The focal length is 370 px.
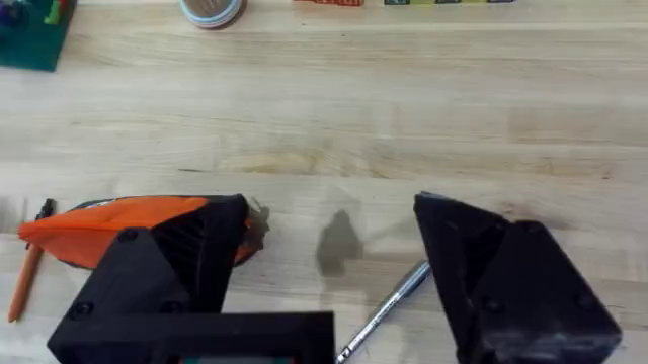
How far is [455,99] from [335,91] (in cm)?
13.7

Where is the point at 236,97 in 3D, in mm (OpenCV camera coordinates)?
(-113, -97, 455)

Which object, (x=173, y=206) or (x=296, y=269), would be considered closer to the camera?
(x=173, y=206)

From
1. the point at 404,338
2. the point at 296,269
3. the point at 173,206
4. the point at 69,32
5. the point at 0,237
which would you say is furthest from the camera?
the point at 69,32

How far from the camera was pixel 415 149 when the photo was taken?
41.3cm

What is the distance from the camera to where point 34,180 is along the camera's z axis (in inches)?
18.45

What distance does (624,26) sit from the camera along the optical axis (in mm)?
409

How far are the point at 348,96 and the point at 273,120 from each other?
93mm

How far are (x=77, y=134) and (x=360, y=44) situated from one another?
1.237ft

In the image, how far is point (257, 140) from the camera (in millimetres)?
440

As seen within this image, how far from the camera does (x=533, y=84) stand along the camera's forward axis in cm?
41.0

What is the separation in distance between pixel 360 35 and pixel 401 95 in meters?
0.09

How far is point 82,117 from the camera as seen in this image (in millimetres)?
478

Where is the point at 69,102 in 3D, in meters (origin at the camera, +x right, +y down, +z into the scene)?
(-0.340, -0.098, 0.486)

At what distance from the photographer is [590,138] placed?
390 mm

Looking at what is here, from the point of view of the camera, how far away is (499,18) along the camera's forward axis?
430 millimetres

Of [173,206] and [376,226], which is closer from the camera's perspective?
[173,206]

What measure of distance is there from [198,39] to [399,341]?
0.43m

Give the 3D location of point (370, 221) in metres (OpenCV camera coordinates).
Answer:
(0.045, 0.049, 0.403)

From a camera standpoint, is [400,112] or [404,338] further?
[400,112]

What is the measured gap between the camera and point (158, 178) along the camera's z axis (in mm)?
447

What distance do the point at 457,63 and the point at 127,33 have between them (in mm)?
428

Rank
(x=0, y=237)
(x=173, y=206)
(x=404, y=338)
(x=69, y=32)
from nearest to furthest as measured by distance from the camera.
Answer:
(x=173, y=206) < (x=404, y=338) < (x=0, y=237) < (x=69, y=32)
